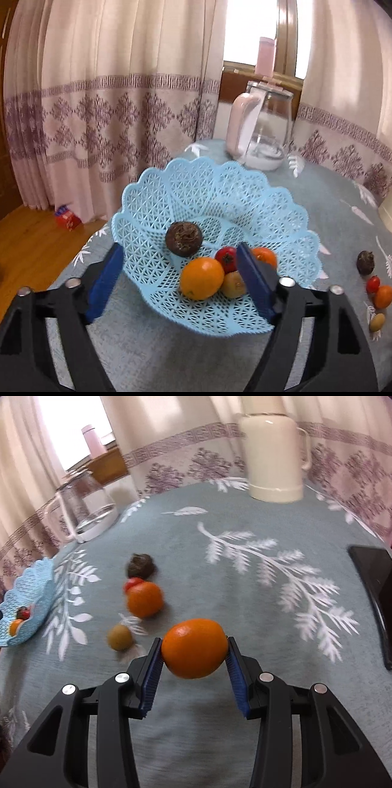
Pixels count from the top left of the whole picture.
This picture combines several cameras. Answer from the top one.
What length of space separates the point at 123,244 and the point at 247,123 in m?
0.337

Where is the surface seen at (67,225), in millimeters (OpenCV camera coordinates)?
(-847, 194, 1008)

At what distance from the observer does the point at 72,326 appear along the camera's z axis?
0.134 ft

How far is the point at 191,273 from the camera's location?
14.5 cm

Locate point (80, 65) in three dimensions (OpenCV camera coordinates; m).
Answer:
(-0.499, -0.598, 0.559)

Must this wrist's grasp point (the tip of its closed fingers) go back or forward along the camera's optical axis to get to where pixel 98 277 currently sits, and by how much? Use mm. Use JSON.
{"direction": "back", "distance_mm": 59}

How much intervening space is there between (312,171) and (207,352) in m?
0.500

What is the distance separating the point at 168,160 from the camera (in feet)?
2.189

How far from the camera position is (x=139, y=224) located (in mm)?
183

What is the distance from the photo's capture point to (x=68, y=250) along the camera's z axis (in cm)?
90.8

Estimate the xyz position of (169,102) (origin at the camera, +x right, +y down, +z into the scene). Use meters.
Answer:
(-0.083, -0.311, 0.561)

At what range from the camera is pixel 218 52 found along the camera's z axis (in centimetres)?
46.9

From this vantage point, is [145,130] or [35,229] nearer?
[145,130]

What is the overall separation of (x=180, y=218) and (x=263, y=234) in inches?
4.40

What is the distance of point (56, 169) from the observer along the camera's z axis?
88.6cm

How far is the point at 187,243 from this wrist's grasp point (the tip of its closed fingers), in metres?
0.055

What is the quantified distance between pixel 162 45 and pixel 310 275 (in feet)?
2.232

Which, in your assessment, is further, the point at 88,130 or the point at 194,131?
the point at 88,130

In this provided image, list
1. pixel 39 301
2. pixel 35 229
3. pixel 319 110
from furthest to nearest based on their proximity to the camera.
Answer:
1. pixel 35 229
2. pixel 319 110
3. pixel 39 301

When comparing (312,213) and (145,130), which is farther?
(145,130)

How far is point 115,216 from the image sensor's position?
0.483 feet

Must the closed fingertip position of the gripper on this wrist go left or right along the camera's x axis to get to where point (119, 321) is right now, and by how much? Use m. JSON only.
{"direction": "left", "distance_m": 0.050}

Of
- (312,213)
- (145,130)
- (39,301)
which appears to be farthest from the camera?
(145,130)

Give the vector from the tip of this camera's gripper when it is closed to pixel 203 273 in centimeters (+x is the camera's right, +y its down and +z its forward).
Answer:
(1.9, 2.8, 1.5)

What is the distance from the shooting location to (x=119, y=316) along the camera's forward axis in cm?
12.6

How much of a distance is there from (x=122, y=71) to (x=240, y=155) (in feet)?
1.770

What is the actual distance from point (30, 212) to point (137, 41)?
145.4 centimetres
